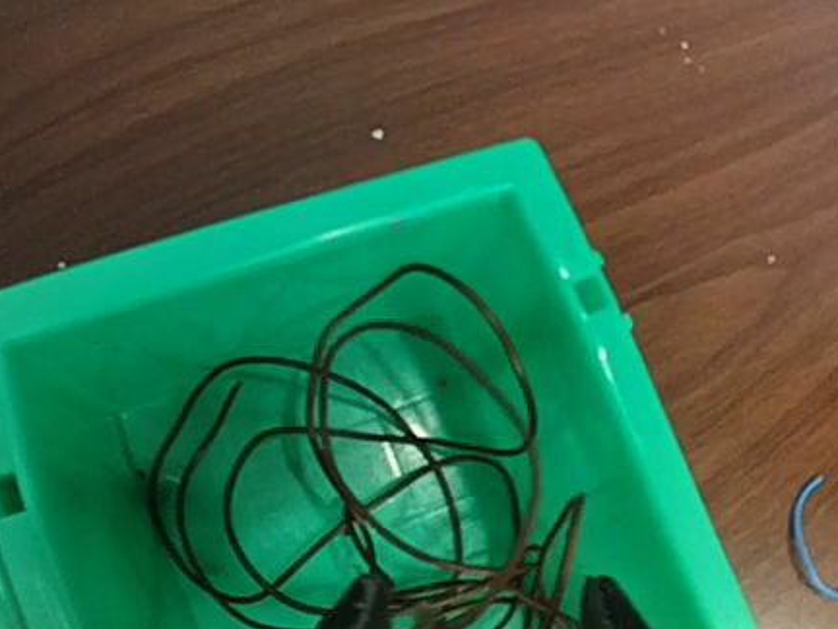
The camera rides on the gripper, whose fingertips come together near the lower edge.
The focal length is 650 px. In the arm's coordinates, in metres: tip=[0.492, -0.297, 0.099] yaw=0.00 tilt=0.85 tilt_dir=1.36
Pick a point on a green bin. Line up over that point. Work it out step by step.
Green bin: at (656, 463)
Where the gripper would land: (412, 573)
Offset right in the picture ≈ 0.035 m
Offset up in the picture ≈ 0.025 m
Picture right, in the arm's axes = (cos(yaw), sin(yaw)) = (cos(0.00), sin(0.00)) = (1.000, 0.000)
Picture up, in the arm's axes = (-sin(yaw), cos(yaw)) = (0.000, 1.000)
Move = offset right * picture right + offset up * picture up = 0.035 * (1.000, 0.000) + 0.025 * (0.000, 1.000) = (0.035, 0.025) m
Goal = tip + move = (0.492, -0.297) + (0.035, 0.025) = (0.527, -0.272) m
Distance to move = sqrt(0.035^2 + 0.025^2) = 0.043 m
Lined up before moving (within 0.02 m)? 0.043 >= 0.02, so no
